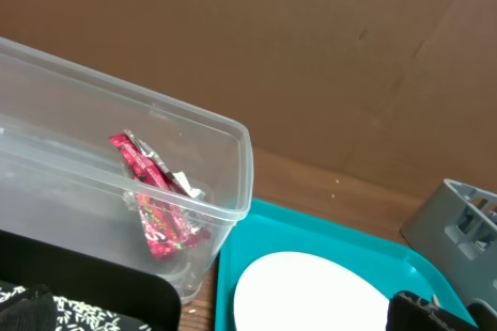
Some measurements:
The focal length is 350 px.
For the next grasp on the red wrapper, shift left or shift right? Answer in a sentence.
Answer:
Pretty sure it's left.
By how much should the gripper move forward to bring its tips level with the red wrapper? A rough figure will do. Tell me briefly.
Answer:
Close to 14 cm.
